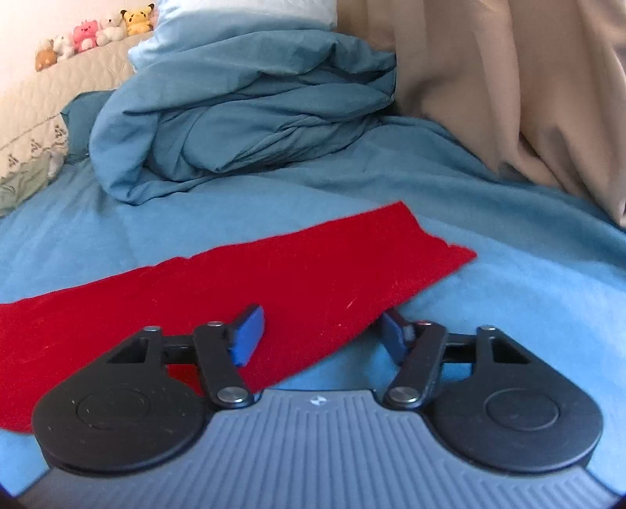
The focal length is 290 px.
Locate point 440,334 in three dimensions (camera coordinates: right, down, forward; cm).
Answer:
(3.9, 2.8, 8.5)

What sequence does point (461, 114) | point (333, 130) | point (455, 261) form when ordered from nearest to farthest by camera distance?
point (455, 261) < point (461, 114) < point (333, 130)

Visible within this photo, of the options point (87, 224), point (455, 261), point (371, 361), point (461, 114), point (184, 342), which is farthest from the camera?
point (461, 114)

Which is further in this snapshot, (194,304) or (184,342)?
(194,304)

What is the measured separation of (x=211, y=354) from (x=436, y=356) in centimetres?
6.4

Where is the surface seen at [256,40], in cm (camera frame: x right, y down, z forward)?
(-8.7, -29.4, 32.7)

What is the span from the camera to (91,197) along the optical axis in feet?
1.001

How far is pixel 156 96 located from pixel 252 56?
5.76 inches

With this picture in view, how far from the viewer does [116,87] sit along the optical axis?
102.3 centimetres

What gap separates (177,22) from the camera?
306 mm

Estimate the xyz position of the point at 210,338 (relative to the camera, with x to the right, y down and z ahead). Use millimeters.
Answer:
(-34, 28, 84)

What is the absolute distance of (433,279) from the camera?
13.5cm

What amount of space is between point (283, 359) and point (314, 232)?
9.1 cm

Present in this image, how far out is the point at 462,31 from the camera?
277 mm

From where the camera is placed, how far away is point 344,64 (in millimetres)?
430

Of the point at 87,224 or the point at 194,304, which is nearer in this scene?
the point at 194,304

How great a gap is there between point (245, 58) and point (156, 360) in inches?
15.21

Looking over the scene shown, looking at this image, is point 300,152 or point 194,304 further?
point 300,152

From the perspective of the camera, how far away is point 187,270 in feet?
0.552

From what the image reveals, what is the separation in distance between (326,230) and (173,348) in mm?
125

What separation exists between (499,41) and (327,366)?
345 millimetres

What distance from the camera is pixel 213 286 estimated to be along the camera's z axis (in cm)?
15.5

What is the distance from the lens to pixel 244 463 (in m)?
0.040
